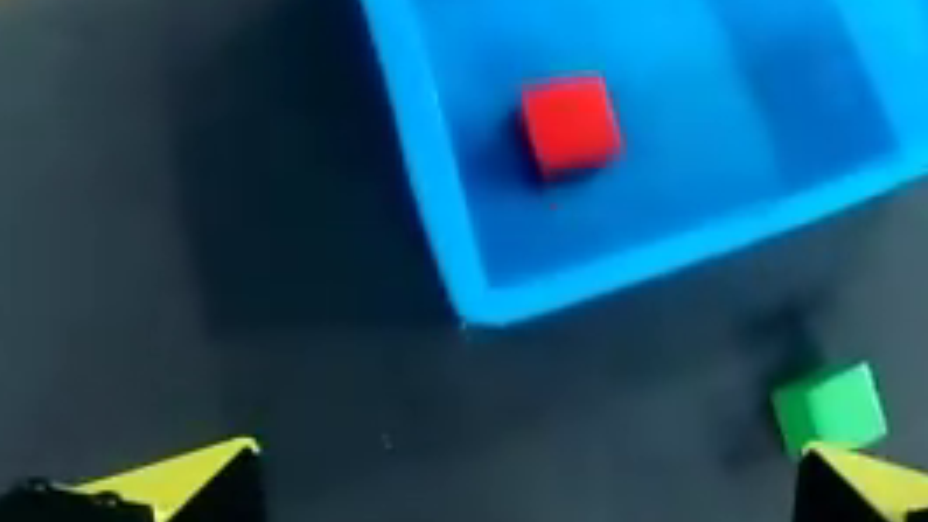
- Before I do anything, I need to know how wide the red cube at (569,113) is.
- ~3 cm
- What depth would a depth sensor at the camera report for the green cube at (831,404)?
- ~24 cm
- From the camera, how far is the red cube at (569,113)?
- ~25 cm
